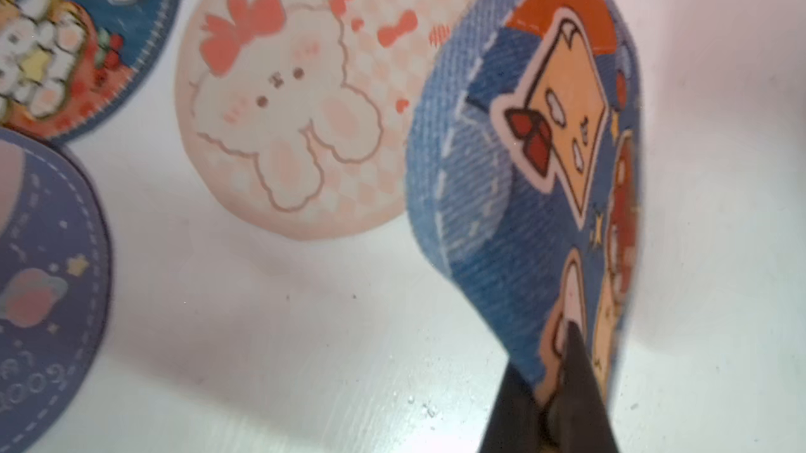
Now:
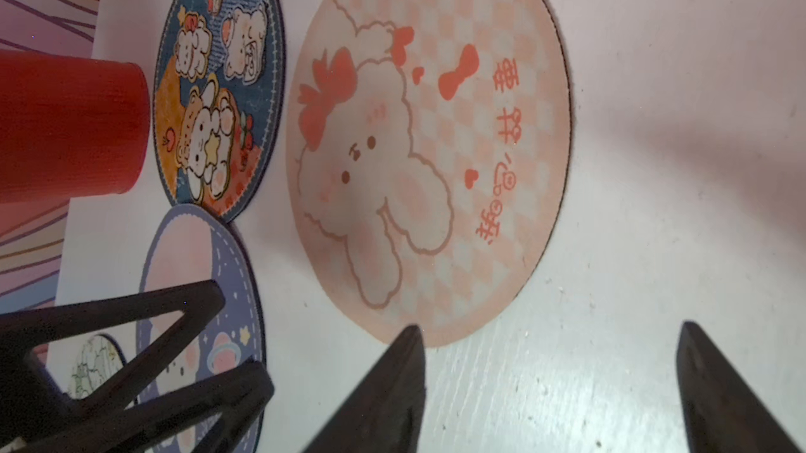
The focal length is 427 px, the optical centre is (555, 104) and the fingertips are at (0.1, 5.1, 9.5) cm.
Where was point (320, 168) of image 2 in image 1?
[228, 93]
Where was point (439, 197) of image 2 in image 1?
[370, 119]
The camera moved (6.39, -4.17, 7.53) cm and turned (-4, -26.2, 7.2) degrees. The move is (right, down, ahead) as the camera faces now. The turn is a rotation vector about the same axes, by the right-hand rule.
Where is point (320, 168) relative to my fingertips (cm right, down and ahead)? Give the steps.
In image 1: (228, 93)
Lens distortion: small
With the camera's turn undone = (228, 93) rotated by (4, 26.2, -7.2) degrees = (469, 90)
Parallax in x = 469 - 320 = 149 px
Pixels from centre = 469 - 555 = -86 px
Depth = (focal length * move right - pixels from centre * move ahead) / parallax = (427 * 6.39 - (-86) * 7.53) / 149 = (2728.53 - (-647.58)) / 149 = 3376.11 / 149 = 22.7 cm
Right of the camera: about -12.4 cm
Down from the camera: about 3.2 cm
Offset = (right, down, depth) - fingertips = (-12.4, 3.2, 22.7) - (0.1, 5.1, 9.5) = (-12.5, -1.9, 13.2) cm
Between the fingers? no
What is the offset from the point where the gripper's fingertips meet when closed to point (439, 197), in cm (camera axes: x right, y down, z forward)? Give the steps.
In image 1: (370, 119)
Lens distortion: small
With the camera's turn undone = (370, 119) rotated by (4, 26.2, -7.2) degrees = (577, 98)
Parallax in x = 577 - 439 = 138 px
Pixels from centre = 577 - 555 = 22 px
Depth = (focal length * move right - pixels from centre * move ahead) / parallax = (427 * 6.39 - 22 * 7.53) / 138 = (2728.53 - 165.66) / 138 = 2562.87 / 138 = 18.6 cm
Right of the camera: about -5.0 cm
Down from the camera: about 3.8 cm
Offset = (right, down, depth) - fingertips = (-5.0, 3.8, 18.6) - (0.1, 5.1, 9.5) = (-5.1, -1.3, 9.1) cm
Between the fingers? no
